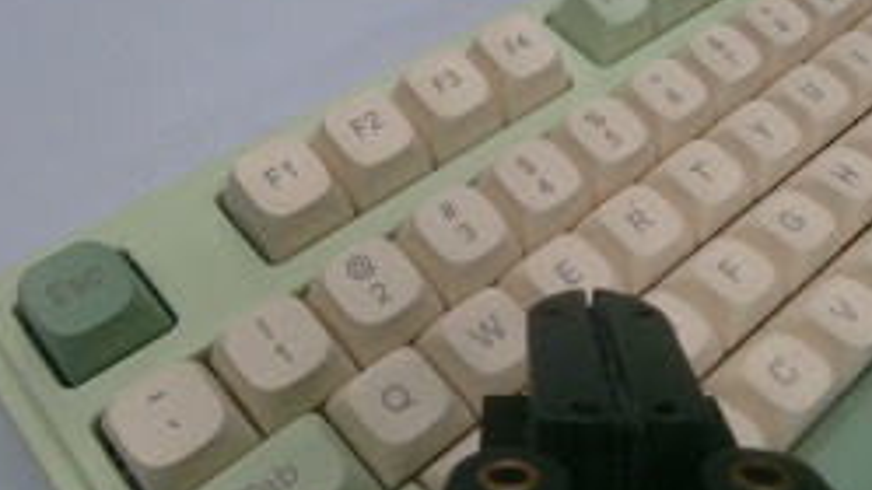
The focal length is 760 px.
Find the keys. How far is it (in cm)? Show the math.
Pixel: (590, 264)
Edge pixels: (507, 277), (604, 260)
Size in the image = √((604 - 507)² + (277 - 260)²) = 98 px
True size ≈ 1.8 cm
Depth = focal length · true size / size in the image = 760 · 1.8 / 98 = 14.0 cm
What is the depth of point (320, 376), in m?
0.121
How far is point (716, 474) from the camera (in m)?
0.068
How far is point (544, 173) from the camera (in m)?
0.144
